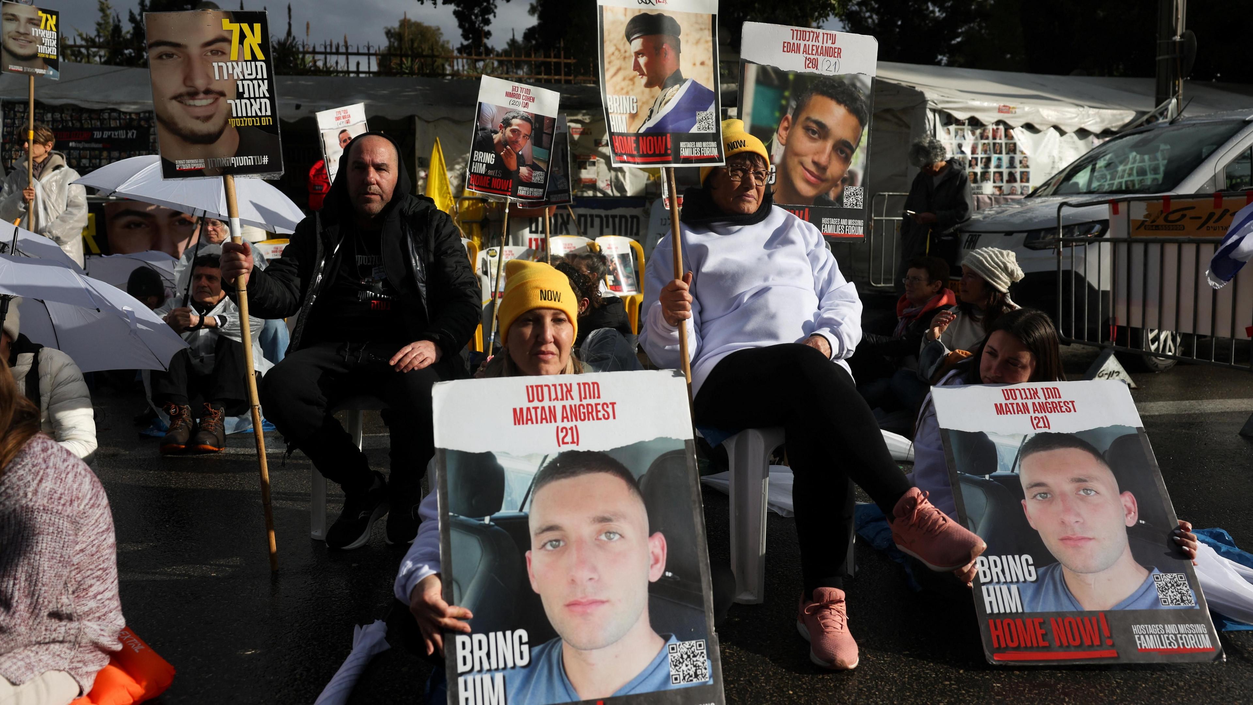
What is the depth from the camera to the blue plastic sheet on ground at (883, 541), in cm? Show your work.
Edges: (861, 503), (913, 590)
Real size parallel to the image plane ≈ 38.4 cm
Size in pixels = √((913 - 861)² + (590 - 503)²) = 101 px
Focal length ≈ 980 px
Distance from the camera = focal length · real size / size in pixels = 980 · 38.4 / 101 = 372.6 cm
